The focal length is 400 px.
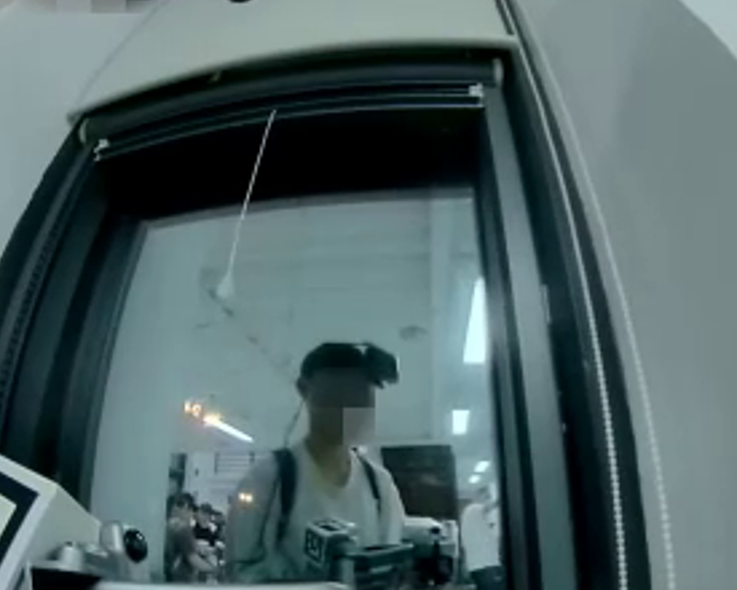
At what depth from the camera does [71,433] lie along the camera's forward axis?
54.0 centimetres

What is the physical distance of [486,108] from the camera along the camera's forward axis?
0.558m

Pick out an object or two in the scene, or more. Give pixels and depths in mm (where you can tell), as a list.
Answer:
- chain (617, 492)
- blind (296, 100): 616 mm

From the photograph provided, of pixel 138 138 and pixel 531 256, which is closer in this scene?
pixel 531 256

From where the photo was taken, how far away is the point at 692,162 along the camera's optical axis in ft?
0.693

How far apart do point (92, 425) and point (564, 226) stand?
0.714 meters

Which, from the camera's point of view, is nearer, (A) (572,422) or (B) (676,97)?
(B) (676,97)

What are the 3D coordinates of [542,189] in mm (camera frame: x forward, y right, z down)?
(432, 186, -124)

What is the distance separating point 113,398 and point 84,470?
0.126 m

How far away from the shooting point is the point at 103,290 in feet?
2.159

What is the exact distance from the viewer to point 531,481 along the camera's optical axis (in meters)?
0.300

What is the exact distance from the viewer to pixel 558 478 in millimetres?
290

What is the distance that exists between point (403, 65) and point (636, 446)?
58.9 centimetres

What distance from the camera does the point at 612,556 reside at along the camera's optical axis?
0.219 meters

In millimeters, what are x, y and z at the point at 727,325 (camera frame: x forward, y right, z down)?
(171, 193, 5)

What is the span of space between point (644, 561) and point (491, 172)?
45.7cm

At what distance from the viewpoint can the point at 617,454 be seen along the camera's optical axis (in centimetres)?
26.0
